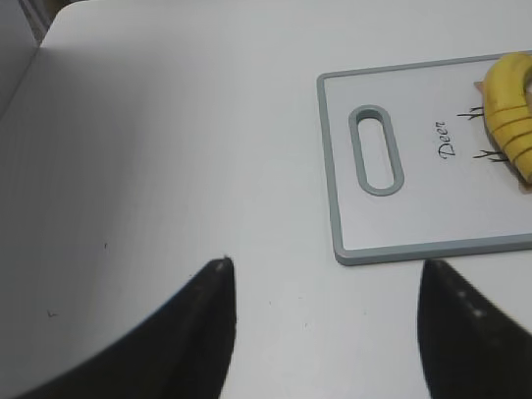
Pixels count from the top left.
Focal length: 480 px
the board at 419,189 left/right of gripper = Right.
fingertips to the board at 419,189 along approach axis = 28.1cm.
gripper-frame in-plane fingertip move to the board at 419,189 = 8.4cm right; 9.1cm down.
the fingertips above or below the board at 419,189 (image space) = Below.
